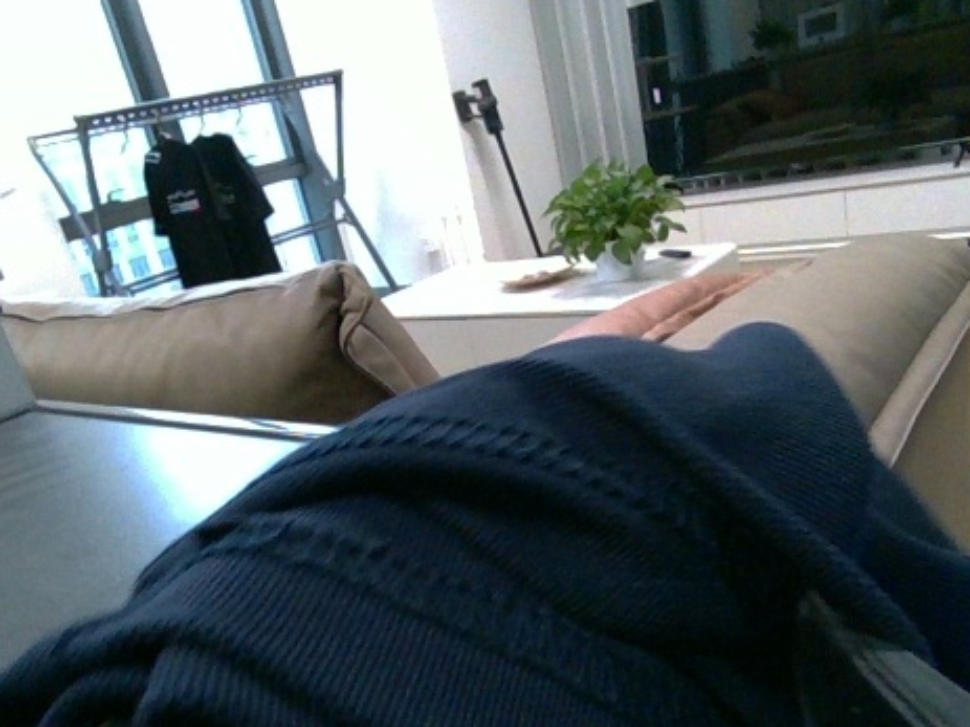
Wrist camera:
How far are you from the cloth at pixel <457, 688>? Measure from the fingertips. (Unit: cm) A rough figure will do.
3 cm

